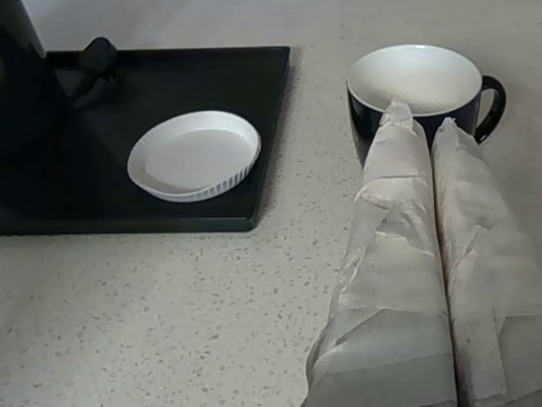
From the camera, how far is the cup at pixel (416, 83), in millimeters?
437
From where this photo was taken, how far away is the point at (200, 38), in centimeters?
63.4
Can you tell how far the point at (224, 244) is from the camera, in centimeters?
42.4
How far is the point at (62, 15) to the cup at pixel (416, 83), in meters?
0.451
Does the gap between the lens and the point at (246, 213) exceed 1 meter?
nope
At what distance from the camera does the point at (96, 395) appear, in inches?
14.0
